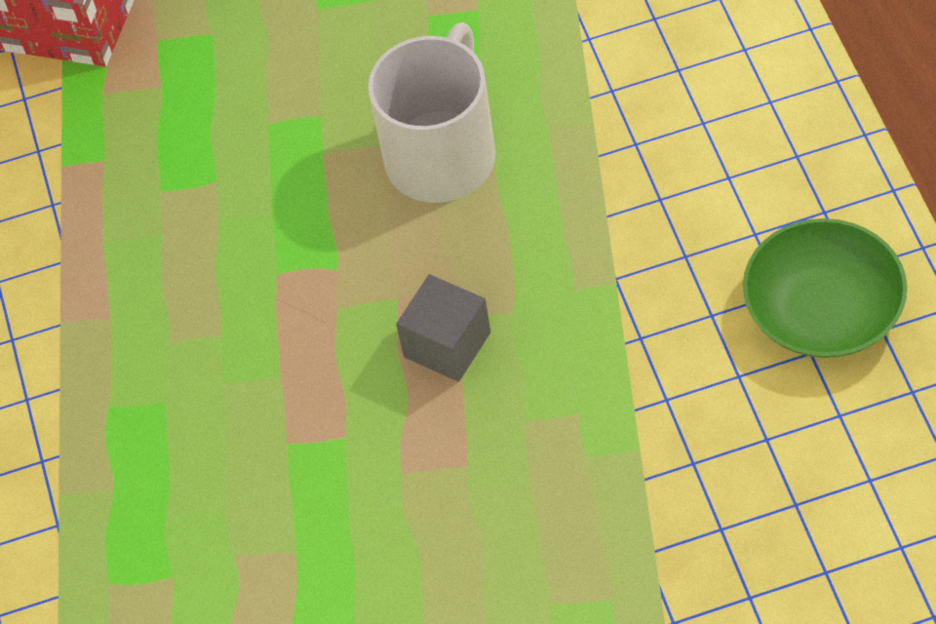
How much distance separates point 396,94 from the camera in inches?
67.44

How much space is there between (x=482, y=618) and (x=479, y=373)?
0.184 m

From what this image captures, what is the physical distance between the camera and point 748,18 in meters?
1.775

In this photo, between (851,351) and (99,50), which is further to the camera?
(99,50)

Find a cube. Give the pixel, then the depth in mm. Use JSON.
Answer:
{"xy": [444, 328], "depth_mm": 1602}

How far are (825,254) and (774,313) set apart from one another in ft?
0.192

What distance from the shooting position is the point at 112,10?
5.904ft

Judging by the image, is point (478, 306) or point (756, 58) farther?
point (756, 58)

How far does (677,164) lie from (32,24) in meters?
0.496

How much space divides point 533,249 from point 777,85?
0.225m

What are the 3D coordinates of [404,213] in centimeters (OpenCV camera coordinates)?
(-4.6, -7.1, 171.0)

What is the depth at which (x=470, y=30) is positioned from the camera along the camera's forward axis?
1.714 m

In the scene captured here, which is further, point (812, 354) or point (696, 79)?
point (696, 79)

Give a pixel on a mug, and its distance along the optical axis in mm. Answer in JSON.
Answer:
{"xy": [430, 97], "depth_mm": 1736}

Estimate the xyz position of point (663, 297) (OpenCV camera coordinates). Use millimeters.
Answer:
(136, -10, 1652)

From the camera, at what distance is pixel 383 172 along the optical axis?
1.731m

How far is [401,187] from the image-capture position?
171.4 centimetres

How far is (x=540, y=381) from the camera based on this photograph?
5.332 feet

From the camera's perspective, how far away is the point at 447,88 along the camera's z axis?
67.89 inches
